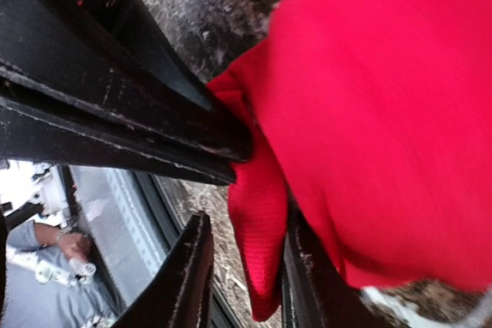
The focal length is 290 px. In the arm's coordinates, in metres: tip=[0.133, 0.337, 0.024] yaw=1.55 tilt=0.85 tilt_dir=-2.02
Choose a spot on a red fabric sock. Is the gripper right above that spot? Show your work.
Red fabric sock: pixel (384, 87)
Spot straight below the gripper: (249, 227)
Gap right in the image ≈ 0.028 m
Gap up in the image ≈ 0.043 m
Image right, in the arm's axes = (cos(yaw), sin(yaw)) = (cos(1.55), sin(1.55)) = (0.021, 1.000)
Image up, in the arm's axes = (-sin(yaw), cos(yaw)) = (-1.000, 0.021)
Move = gap right × image right + gap up × image up = 0.028 × (0.021, 1.000) + 0.043 × (-1.000, 0.021) = (-0.042, 0.029) m
Target = tip + move = (0.133, 0.337) + (-0.042, 0.029) = (0.091, 0.366) m
Length of the move = √((-0.042)² + 0.029²) = 0.051 m
Lined up (within 0.02 m)? 0.051 ≥ 0.02, so no
